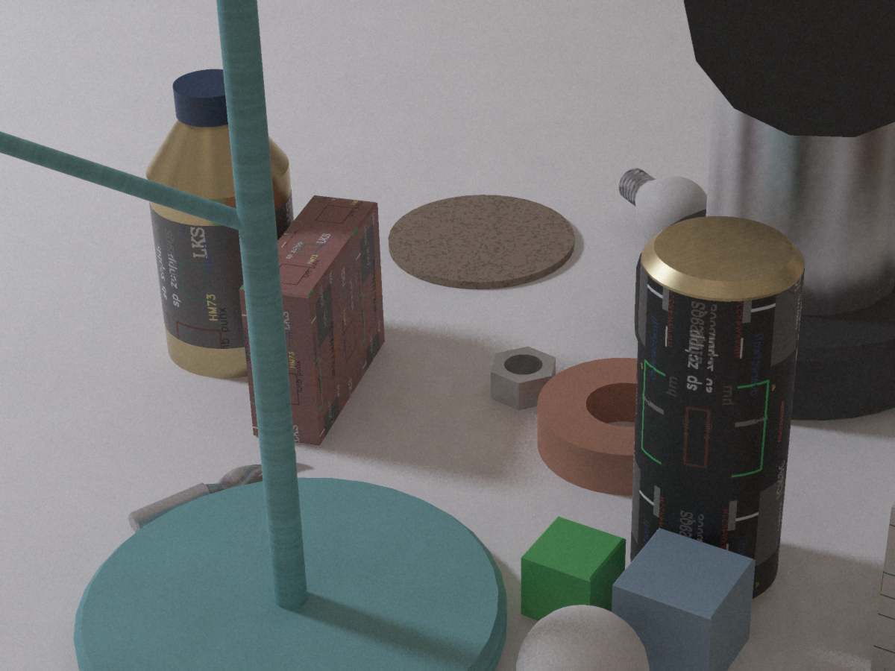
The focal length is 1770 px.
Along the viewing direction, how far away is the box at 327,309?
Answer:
70.8 centimeters
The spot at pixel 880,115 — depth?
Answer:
66.5 centimeters
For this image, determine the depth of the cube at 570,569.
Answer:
60.6 centimeters
